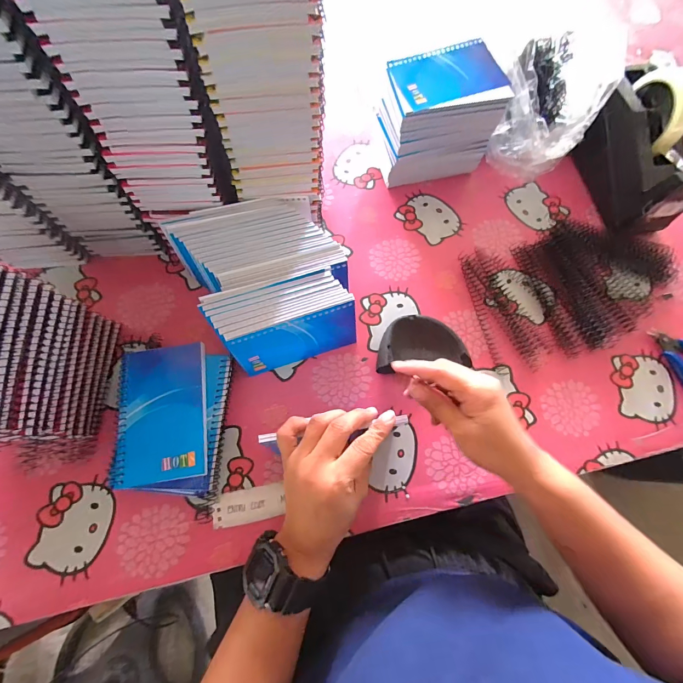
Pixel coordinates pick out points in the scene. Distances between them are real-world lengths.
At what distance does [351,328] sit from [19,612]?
16.12 inches

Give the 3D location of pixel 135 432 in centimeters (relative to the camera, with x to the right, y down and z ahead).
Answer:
(-19.9, 8.7, 31.5)

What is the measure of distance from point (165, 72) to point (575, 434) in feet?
1.687

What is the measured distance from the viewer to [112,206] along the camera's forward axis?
0.348 meters

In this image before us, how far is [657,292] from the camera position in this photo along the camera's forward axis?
16.70 inches

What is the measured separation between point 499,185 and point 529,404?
1.035 ft

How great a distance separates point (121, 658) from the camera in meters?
0.907

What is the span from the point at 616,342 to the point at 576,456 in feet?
0.473

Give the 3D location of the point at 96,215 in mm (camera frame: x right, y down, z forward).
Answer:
(-268, -138, 359)

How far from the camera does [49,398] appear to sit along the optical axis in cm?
29.3

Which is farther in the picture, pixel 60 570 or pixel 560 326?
pixel 560 326

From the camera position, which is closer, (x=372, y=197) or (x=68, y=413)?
(x=68, y=413)

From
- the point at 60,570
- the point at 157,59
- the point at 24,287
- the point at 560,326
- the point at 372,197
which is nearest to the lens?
the point at 157,59

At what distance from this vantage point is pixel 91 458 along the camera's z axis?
1.124ft

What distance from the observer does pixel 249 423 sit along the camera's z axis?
0.366 m

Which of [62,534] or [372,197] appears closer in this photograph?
[62,534]

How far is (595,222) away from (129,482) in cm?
64.6

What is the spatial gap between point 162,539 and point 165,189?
1.161 feet

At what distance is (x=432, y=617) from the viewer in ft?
0.779

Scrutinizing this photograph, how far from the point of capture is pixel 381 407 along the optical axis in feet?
1.220

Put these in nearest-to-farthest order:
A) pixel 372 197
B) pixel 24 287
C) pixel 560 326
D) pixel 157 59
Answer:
pixel 157 59
pixel 24 287
pixel 560 326
pixel 372 197

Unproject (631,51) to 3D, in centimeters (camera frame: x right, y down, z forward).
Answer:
(51.6, -51.6, 58.2)

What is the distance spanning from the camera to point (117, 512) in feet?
1.089
